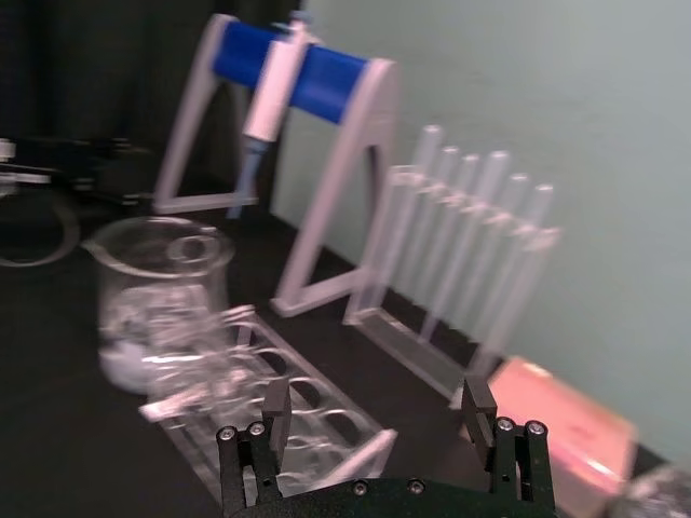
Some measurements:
- camera distance: the spot at pixel column 254, row 150 less than the spot at pixel column 207, row 386?
- no
- What depth does the camera see the spot at pixel column 321, row 215 at? (in inches)
- ~17.2 inches
- Depth-wise, which is further back, the spot at pixel column 361, row 360 or the spot at pixel column 556, row 425?
- the spot at pixel column 361, row 360
- Identify whichever of the spot at pixel column 409, row 327 and the spot at pixel column 665, row 280 lies farther from the camera.
- the spot at pixel column 665, row 280
